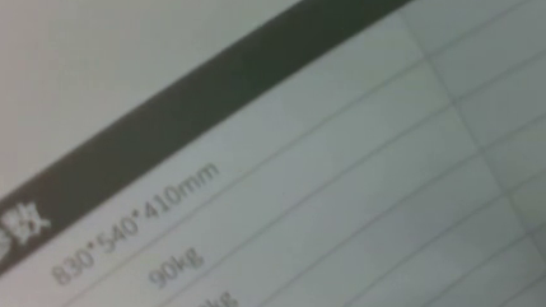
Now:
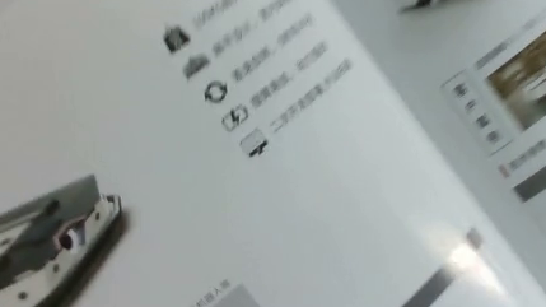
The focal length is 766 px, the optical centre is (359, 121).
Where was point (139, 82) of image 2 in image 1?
out of view
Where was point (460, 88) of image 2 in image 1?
out of view
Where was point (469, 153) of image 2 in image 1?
out of view
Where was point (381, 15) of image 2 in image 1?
out of view
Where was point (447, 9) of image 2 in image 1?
out of view
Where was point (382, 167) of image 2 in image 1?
out of view
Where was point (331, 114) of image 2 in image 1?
out of view
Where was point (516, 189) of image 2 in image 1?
out of view
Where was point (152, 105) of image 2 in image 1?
out of view
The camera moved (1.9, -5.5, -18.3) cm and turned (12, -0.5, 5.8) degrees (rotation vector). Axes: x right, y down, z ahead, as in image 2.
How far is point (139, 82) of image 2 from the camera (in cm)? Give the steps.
Same point in image 1: out of view, so can't triangulate
Depth ≈ 26.5 cm
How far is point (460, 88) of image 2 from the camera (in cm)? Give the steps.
Same point in image 1: out of view, so can't triangulate
Depth ≈ 30.7 cm
